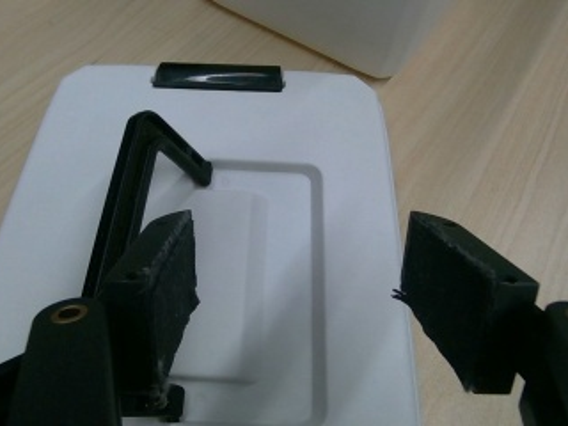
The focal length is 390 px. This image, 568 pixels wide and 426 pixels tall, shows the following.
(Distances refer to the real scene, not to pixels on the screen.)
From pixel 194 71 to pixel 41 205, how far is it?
99mm

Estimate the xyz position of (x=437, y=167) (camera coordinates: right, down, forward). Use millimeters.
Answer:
(86, -25, 220)

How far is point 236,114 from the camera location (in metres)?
0.194

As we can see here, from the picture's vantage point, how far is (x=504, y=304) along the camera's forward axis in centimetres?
7.2

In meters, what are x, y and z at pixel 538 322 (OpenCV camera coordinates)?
(0.045, 0.019, 0.069)

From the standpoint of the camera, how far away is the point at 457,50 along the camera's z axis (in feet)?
0.862

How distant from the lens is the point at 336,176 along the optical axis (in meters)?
0.181

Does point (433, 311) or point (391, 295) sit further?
point (391, 295)

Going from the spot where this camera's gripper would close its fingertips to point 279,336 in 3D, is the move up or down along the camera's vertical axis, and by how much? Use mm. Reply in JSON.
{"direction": "down", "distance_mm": 41}

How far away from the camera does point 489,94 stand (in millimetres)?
247

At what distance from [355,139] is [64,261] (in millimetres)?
143

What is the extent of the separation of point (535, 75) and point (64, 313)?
0.977 ft

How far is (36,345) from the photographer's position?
0.059 meters

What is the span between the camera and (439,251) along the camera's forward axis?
0.289 feet

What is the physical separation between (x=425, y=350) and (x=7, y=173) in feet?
0.767

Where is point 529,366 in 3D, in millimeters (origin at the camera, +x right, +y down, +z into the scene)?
(43, 27, 70)

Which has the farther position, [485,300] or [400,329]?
[400,329]

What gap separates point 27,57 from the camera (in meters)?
0.243

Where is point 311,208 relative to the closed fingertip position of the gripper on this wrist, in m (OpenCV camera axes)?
(0.008, -0.010, 0.062)

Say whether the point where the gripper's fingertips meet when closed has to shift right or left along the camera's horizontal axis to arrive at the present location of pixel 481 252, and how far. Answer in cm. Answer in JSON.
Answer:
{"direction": "right", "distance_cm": 3.6}

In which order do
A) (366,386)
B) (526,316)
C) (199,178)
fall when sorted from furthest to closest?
(199,178)
(366,386)
(526,316)

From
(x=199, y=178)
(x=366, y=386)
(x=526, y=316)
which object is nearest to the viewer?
(x=526, y=316)

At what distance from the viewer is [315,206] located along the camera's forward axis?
17.6 cm

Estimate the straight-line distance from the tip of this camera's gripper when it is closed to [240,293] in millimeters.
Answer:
55

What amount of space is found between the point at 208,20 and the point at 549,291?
0.854ft

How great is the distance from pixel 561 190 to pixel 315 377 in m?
0.176

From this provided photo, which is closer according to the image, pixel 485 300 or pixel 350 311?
pixel 485 300
